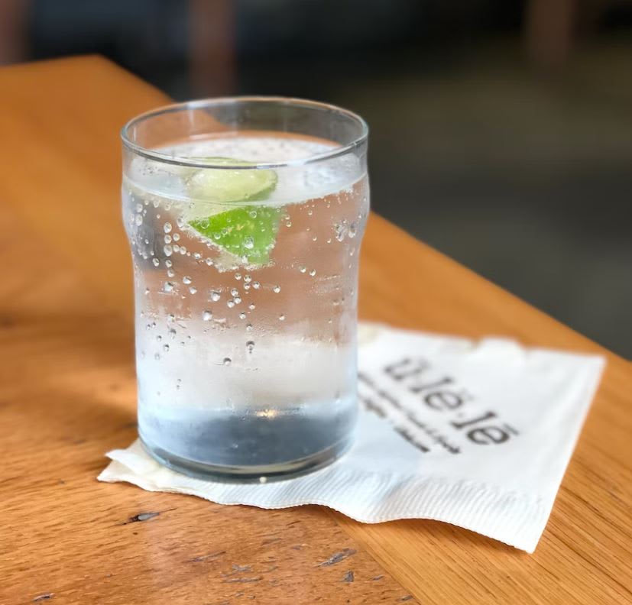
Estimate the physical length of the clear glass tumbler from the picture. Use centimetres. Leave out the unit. 11.2
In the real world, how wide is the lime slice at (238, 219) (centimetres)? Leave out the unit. 2.6
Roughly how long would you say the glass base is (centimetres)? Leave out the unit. 6.0
